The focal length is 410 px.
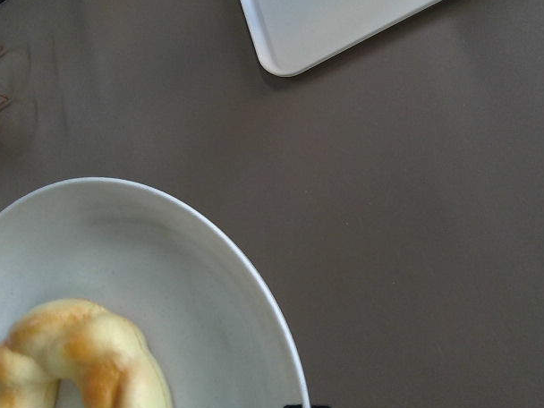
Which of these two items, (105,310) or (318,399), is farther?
(318,399)

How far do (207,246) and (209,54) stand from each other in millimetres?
324

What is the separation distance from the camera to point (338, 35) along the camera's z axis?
1.274ft

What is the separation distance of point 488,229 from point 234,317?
0.753 ft

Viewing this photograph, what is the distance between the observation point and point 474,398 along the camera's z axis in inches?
12.03

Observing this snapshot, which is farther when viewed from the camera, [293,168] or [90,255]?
[293,168]

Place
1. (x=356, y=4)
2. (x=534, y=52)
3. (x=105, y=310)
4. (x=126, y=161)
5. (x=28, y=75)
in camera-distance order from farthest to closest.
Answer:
(x=28, y=75)
(x=126, y=161)
(x=356, y=4)
(x=534, y=52)
(x=105, y=310)

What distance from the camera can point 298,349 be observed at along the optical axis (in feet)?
1.197

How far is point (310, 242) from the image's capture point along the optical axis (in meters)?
0.374

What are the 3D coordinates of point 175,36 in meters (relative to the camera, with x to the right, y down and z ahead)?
(-0.110, -0.192, 0.474)

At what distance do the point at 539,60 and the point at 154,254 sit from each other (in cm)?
32.0

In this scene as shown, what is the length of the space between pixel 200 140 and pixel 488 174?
27.5 centimetres

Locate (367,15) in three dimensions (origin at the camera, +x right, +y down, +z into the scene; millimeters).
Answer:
(87, -173, 379)

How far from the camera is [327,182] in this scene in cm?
37.5

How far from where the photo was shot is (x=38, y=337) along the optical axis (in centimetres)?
18.7

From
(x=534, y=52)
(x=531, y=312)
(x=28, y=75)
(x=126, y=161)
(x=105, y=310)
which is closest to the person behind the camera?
(x=105, y=310)

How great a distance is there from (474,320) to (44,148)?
1.739ft

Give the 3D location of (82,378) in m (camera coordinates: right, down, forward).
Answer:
(-0.082, 0.075, 0.178)

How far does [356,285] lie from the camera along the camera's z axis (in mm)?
352

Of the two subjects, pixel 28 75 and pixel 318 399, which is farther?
pixel 28 75

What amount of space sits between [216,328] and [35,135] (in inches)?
19.31

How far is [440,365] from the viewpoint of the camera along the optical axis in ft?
1.043

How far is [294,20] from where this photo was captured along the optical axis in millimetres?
411
